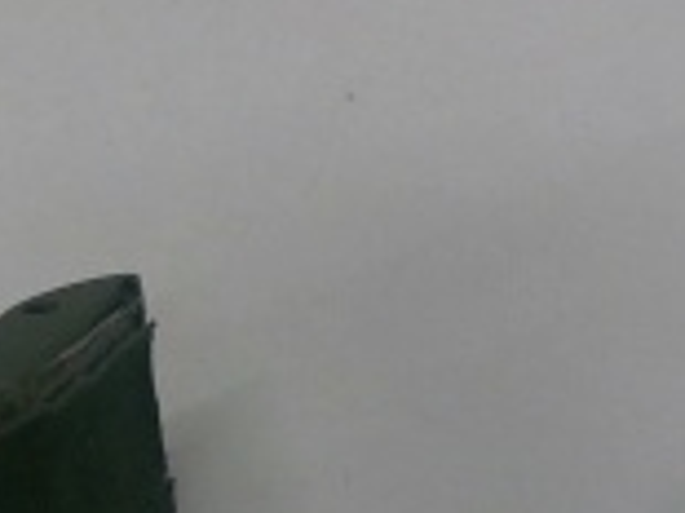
Prompt: Judging by depth only, is point [187, 134] nearer to the viewer than point [519, 444]?
Response: no

Prompt: How far from the camera would you say point [223, 72] is in inches? Digits only.
Response: 5.7

Prompt: Tell me the distance from the camera to point [223, 342]. Answer in inches. Digits only.
Response: 4.5

